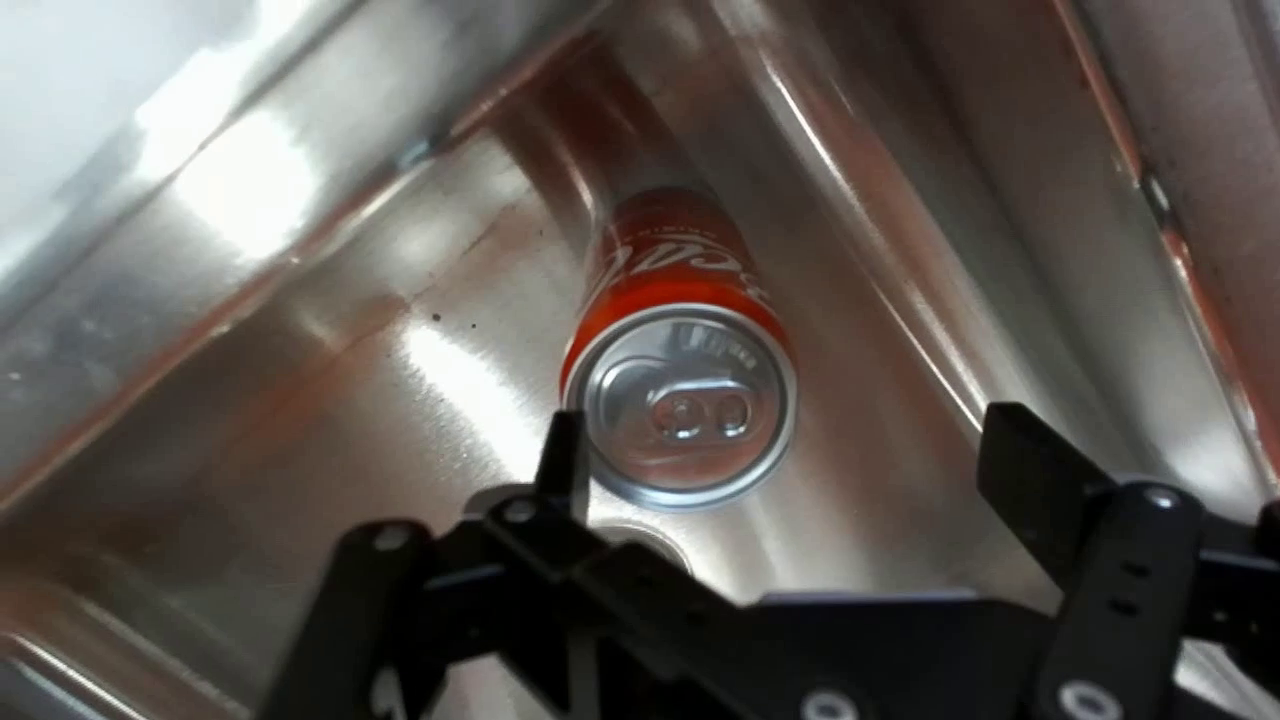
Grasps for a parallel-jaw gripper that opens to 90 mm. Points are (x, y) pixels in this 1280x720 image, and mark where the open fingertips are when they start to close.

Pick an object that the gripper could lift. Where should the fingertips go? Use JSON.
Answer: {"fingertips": [[533, 336], [832, 363]]}

